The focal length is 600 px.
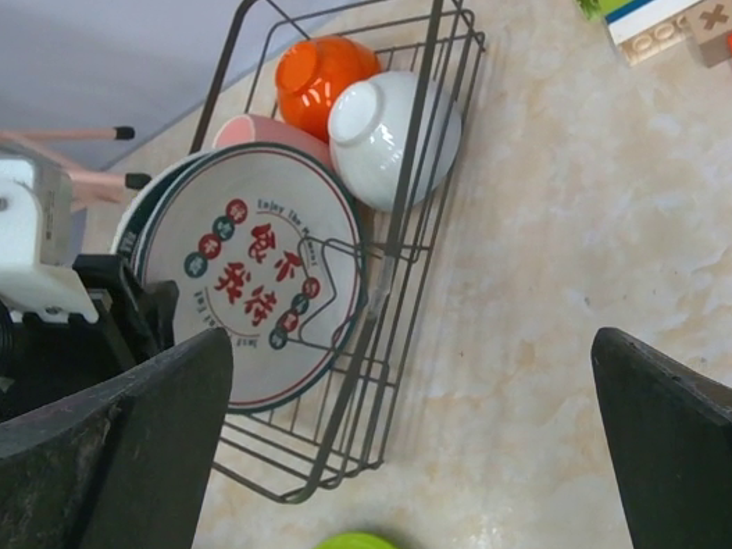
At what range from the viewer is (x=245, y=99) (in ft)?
2.46

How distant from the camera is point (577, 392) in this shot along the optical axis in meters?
0.39

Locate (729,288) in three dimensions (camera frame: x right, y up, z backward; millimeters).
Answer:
(221, -9, -343)

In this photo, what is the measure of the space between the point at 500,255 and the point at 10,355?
0.32 m

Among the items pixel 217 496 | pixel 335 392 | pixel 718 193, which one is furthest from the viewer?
pixel 217 496

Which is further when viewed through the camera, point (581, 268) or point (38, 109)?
point (38, 109)

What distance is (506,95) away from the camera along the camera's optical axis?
0.49m

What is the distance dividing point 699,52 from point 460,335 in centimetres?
26.6

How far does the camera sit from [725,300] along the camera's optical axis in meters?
0.34

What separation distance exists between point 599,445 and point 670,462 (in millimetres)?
300

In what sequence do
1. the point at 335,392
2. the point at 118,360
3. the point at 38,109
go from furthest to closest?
the point at 38,109 → the point at 335,392 → the point at 118,360

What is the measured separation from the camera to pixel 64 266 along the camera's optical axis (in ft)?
0.85

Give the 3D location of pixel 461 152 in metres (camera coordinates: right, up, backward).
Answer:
(0.083, 0.104, -0.506)

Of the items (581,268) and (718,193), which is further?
(581,268)

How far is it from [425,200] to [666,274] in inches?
7.54

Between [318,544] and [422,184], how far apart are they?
0.29m

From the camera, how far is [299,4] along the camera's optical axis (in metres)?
0.69

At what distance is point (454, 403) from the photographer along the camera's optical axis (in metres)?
0.45

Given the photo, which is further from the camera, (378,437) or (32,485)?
(378,437)

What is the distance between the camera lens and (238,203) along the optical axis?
17.76 inches

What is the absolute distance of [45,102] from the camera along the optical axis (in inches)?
33.71

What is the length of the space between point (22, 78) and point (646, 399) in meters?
0.90

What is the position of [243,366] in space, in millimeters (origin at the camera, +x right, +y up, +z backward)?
(-90, -68, -464)
